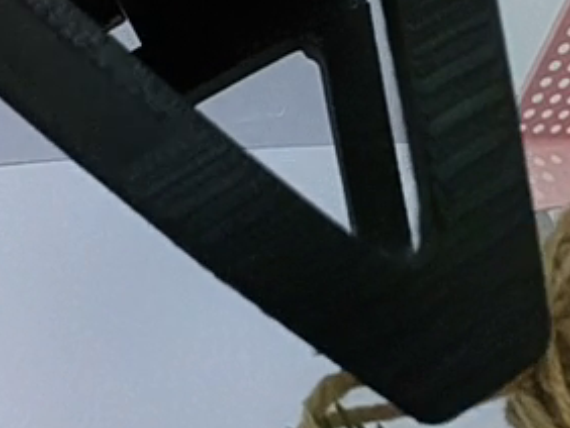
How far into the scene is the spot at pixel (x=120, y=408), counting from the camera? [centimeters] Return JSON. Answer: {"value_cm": 53.4}
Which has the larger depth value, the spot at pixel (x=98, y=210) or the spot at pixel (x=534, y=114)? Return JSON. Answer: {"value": "spot at pixel (x=98, y=210)"}
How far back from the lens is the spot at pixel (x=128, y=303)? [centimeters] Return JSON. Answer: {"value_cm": 60.1}
